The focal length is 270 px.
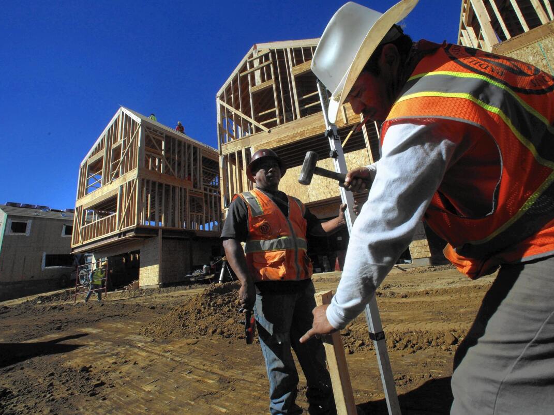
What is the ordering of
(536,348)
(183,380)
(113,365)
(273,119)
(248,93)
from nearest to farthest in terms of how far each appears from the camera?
(536,348)
(183,380)
(113,365)
(273,119)
(248,93)

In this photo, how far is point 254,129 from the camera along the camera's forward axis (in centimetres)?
1340

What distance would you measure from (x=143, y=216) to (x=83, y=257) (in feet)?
52.3

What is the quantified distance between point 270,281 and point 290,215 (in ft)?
1.98

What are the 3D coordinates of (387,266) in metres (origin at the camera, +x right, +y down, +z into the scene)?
(0.35, 0.18, 0.84)

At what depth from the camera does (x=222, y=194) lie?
41.9 ft

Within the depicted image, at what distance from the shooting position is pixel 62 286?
80.2 ft

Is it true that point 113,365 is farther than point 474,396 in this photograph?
Yes

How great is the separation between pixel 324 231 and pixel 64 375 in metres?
3.85

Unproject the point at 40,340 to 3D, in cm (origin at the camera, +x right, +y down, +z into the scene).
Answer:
(-490, 278, 594)

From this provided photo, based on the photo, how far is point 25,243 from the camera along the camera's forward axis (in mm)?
24636

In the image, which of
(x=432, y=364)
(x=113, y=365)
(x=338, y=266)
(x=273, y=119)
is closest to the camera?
(x=432, y=364)

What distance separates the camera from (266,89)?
1439 cm

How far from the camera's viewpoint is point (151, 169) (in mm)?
16451

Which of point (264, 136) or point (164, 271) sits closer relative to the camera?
point (264, 136)

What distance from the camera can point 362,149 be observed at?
990 cm

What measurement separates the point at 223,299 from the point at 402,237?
5931 millimetres

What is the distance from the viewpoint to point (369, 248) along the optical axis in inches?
31.6

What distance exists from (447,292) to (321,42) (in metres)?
5.25

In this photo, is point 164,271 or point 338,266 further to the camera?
point 164,271

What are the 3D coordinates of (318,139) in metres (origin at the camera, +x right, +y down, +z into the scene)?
(1.77, -2.85, 11.34)

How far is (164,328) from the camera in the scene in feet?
16.9

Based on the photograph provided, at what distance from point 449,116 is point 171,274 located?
52.5 feet
